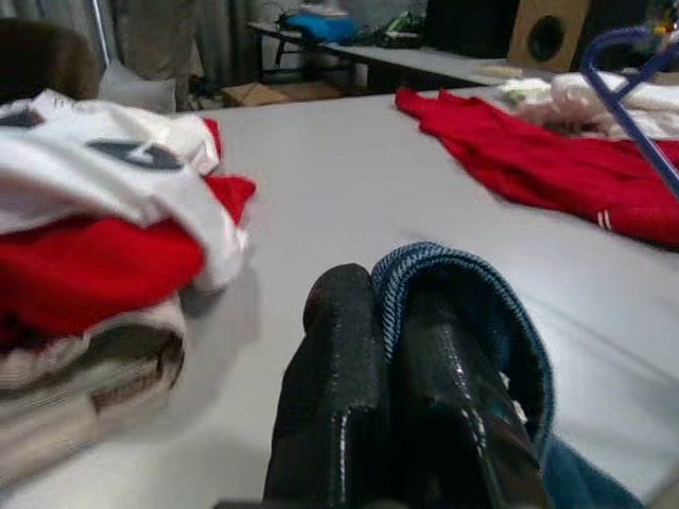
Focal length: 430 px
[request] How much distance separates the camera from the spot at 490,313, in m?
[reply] About 0.078 meters.
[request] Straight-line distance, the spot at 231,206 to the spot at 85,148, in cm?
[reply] Straight line: 12.6 centimeters.
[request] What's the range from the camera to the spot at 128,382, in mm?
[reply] Somewhere near 208 millimeters.
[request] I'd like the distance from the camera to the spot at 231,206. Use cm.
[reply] It's 35.5 centimeters away.
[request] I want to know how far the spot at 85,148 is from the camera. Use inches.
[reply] Somewhere near 9.6 inches.
